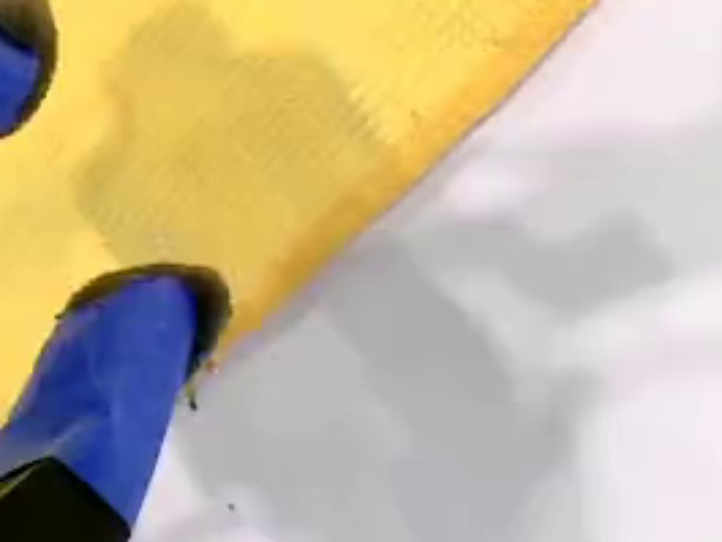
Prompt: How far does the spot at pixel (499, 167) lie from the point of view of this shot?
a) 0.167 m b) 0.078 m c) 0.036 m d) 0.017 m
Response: a

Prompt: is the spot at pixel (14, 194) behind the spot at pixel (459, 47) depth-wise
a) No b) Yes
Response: b

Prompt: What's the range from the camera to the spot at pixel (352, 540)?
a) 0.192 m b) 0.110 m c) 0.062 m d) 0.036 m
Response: a

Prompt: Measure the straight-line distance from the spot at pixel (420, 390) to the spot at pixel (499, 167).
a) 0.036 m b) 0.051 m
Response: a

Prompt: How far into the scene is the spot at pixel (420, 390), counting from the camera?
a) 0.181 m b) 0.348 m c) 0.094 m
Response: a

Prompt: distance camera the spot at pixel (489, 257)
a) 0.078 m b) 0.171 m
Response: b

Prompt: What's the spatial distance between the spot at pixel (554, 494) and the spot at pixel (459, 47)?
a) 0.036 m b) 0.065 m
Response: b

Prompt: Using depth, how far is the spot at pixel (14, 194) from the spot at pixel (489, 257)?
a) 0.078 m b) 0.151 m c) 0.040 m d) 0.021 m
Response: a

